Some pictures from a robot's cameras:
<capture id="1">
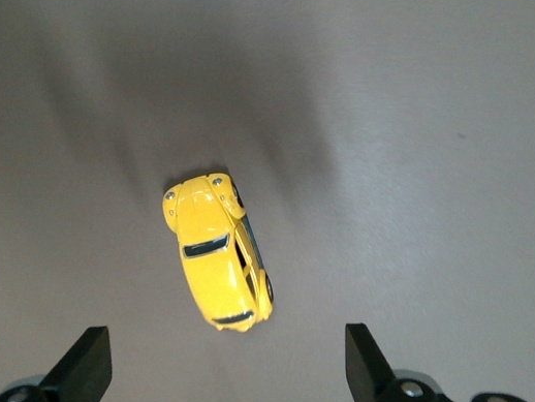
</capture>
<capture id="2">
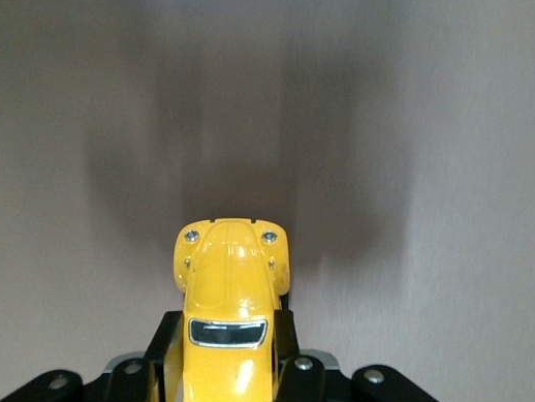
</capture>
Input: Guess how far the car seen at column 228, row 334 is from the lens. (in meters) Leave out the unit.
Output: 0.138
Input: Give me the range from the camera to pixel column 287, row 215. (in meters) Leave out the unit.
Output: 0.174
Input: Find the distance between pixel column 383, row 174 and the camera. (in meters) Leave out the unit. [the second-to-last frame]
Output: 0.244
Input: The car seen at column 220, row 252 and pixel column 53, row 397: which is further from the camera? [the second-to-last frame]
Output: car seen at column 220, row 252
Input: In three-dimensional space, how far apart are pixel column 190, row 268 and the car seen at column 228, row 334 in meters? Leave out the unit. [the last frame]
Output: 0.029
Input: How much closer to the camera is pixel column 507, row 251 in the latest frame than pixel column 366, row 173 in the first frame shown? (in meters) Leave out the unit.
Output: 0.081
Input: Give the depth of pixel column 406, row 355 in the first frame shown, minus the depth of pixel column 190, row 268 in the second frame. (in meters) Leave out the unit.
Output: 0.121
